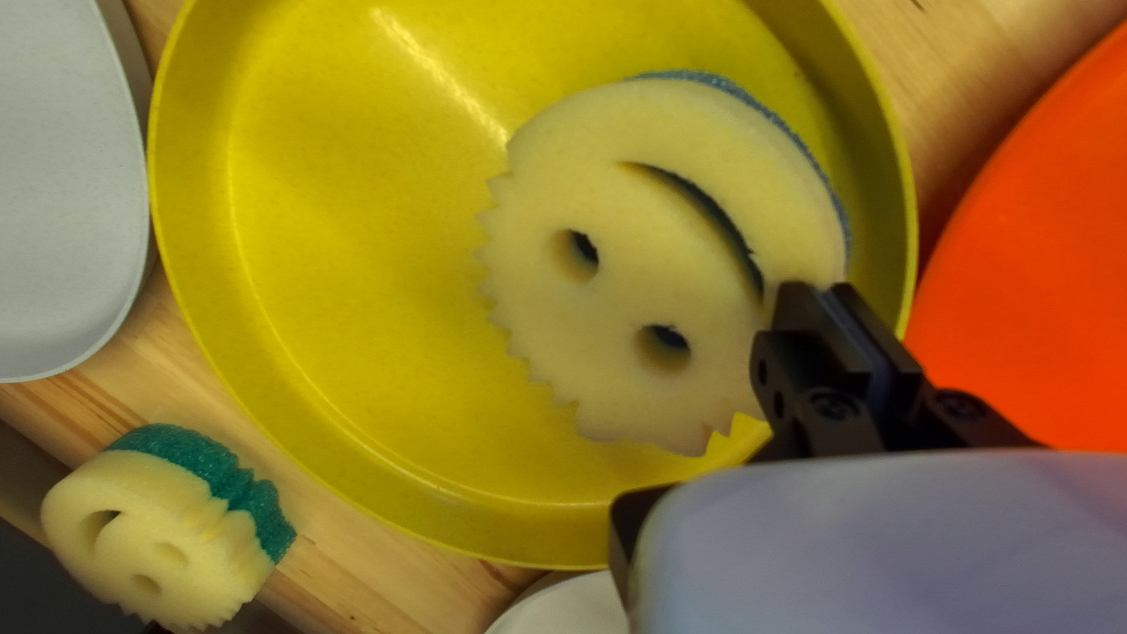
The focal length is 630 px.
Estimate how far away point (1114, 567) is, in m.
0.07
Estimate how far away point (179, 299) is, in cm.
23.1
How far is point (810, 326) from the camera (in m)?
0.13
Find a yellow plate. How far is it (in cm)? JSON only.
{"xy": [342, 106], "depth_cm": 20.8}
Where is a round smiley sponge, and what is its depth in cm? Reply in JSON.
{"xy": [166, 527], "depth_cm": 27.6}
